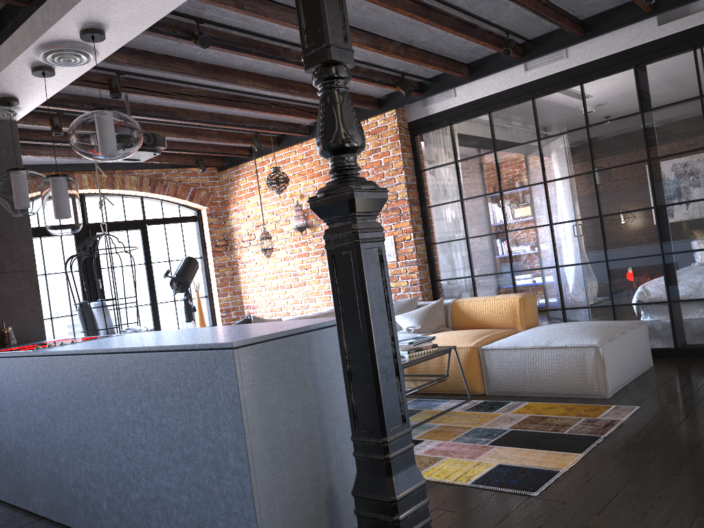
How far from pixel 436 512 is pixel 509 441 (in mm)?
903

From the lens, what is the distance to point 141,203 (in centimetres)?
776

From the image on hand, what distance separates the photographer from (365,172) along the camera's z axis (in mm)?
6408

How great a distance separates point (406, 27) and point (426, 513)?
11.6 feet

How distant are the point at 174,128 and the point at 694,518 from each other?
18.0 feet

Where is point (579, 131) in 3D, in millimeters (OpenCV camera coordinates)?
(1913, -1144, 5118)

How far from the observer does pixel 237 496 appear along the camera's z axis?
1.97m

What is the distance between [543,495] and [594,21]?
3780mm

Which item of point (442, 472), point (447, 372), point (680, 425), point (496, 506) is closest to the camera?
point (496, 506)

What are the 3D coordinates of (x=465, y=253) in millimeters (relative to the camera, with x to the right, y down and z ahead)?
(1101, -142, 5936)

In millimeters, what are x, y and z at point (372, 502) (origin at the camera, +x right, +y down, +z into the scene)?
(67, 748, 1942)

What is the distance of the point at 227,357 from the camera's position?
194 cm

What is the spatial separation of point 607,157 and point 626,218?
53 centimetres

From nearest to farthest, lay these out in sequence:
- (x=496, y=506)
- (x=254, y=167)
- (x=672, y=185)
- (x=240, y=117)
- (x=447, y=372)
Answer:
1. (x=496, y=506)
2. (x=447, y=372)
3. (x=672, y=185)
4. (x=240, y=117)
5. (x=254, y=167)

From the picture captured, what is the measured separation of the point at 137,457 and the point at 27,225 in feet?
8.68

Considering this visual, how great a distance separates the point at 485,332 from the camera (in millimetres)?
4795

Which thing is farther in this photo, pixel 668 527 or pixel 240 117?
pixel 240 117

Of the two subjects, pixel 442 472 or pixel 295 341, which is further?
pixel 442 472

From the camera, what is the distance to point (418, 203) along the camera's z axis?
6.20 m

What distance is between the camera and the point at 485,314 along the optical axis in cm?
519

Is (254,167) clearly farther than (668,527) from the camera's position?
Yes

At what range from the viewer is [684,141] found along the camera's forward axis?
461cm

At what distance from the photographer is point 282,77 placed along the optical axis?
16.9 ft
